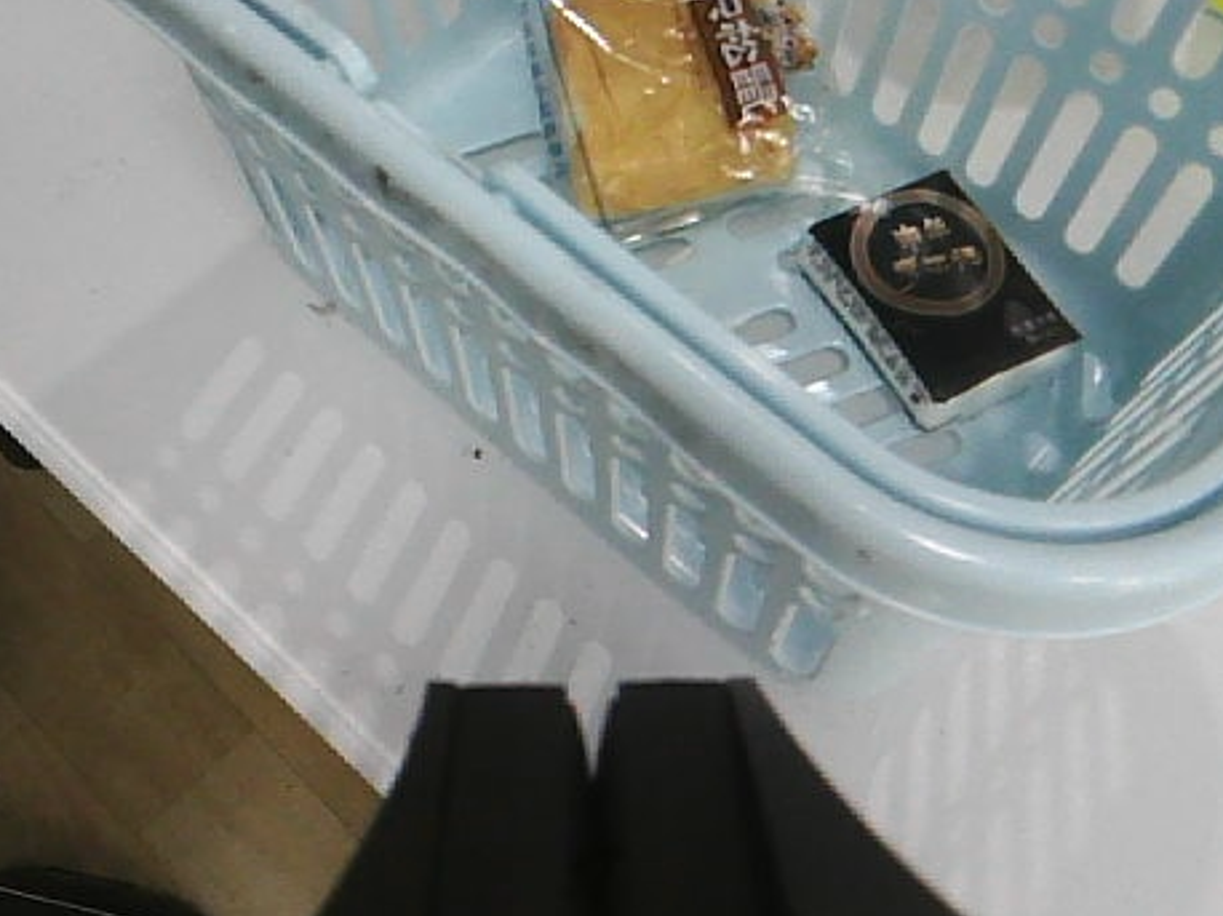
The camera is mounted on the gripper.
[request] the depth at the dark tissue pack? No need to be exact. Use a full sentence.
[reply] Judging by eye, the dark tissue pack is 0.41 m from the camera.
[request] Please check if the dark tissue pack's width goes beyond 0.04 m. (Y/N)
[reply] Y
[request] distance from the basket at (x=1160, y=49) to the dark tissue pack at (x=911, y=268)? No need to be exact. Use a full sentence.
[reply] The basket at (x=1160, y=49) and the dark tissue pack at (x=911, y=268) sit about 0.09 m from each other.
